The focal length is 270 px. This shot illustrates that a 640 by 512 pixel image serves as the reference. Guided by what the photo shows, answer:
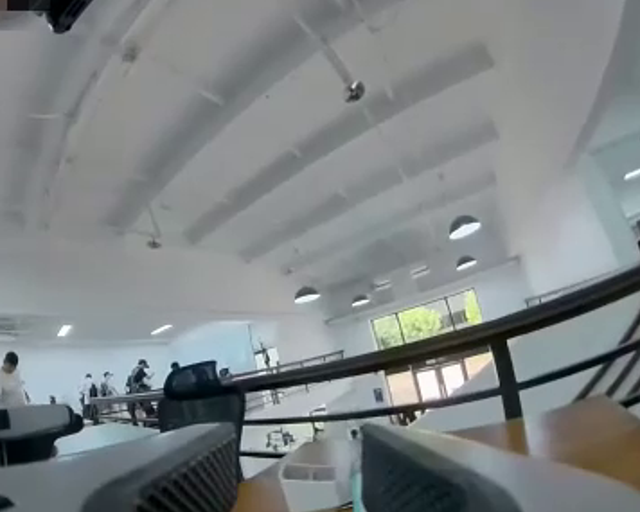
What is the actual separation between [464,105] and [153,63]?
12.830ft

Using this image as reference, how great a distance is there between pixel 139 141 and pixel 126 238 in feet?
7.295

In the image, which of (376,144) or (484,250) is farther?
(484,250)

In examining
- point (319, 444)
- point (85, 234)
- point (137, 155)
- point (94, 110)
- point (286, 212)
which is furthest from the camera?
point (286, 212)

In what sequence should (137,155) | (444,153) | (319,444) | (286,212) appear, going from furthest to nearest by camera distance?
(286,212), (444,153), (137,155), (319,444)

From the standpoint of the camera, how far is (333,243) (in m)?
6.406

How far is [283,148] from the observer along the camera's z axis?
375.0 centimetres

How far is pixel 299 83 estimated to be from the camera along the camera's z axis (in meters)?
2.807

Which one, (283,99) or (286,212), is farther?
(286,212)

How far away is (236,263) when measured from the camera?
5985 millimetres

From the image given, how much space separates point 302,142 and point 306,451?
12.286ft

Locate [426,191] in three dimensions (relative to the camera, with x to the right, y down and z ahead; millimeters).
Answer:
(2141, -1317, 5305)

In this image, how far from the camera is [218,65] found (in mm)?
2280

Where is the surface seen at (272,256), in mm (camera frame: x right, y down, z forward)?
(-1116, -10, 6293)

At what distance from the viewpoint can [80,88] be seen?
64.27 inches

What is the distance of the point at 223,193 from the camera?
4.280 meters

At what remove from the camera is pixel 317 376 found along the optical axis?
1.104 m

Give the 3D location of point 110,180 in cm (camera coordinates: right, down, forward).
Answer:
(-269.7, -107.0, 293.4)

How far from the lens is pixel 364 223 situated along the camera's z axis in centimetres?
598.9

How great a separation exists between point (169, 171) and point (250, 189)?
1.441 metres

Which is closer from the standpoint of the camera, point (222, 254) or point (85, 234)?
point (85, 234)

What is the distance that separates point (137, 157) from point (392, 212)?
482.6cm

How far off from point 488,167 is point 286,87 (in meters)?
4.276
